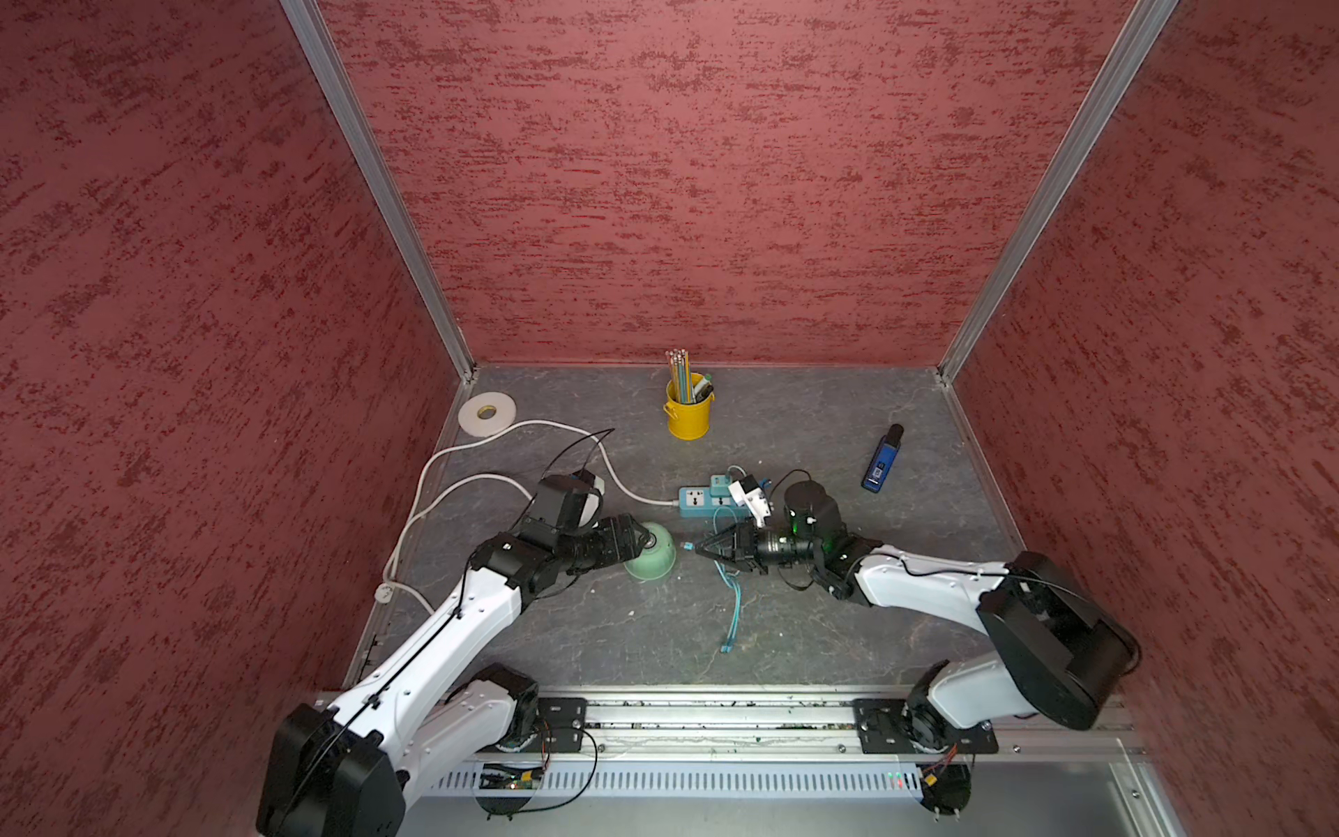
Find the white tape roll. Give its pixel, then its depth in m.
(480, 419), 1.125 m
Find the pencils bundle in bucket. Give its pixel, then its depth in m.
(681, 395), 1.042 m
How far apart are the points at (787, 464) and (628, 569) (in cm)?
40.9
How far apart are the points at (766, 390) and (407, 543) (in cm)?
82.2
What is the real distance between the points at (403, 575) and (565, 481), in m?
0.49
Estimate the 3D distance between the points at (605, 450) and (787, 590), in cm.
45.7
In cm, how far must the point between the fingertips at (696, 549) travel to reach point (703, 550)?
1.5
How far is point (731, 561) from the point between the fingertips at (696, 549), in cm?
7.1
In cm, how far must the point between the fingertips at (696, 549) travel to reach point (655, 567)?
7.6
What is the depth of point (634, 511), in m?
0.99
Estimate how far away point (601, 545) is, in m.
0.72
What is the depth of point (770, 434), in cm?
111.0
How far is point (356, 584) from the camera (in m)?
0.86
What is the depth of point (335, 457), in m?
0.81
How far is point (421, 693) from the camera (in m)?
0.44
